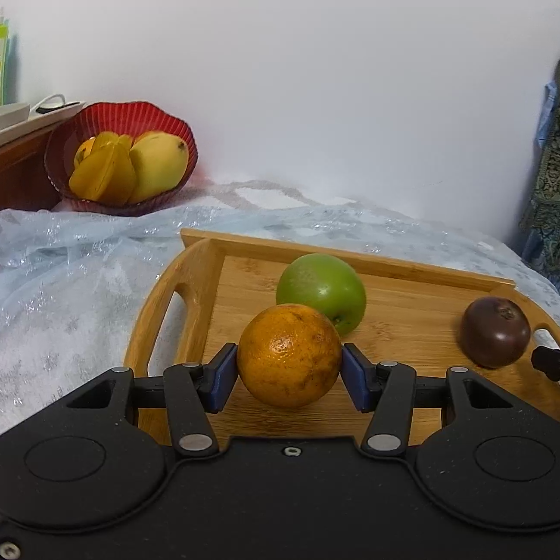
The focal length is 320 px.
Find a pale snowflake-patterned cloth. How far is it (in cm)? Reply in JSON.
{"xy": [56, 302], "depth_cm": 21.3}
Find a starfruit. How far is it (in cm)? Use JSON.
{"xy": [106, 172], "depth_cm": 30.0}
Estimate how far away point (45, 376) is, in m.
0.160
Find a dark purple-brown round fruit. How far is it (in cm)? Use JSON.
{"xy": [494, 332], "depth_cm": 21.5}
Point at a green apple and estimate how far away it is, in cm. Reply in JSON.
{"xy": [322, 291], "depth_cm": 19.7}
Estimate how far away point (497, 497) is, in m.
0.037
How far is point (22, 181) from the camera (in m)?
0.294
